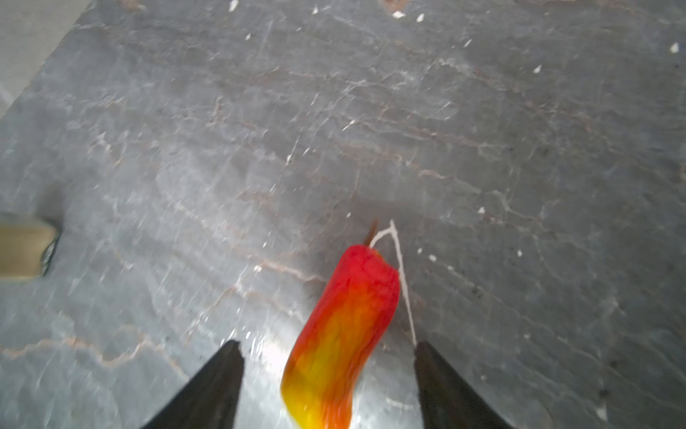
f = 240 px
Work out how far the gripper fingertips are from the red-and-yellow fruit at x=345, y=326. Say it as you would aloud.
=> One centimetre
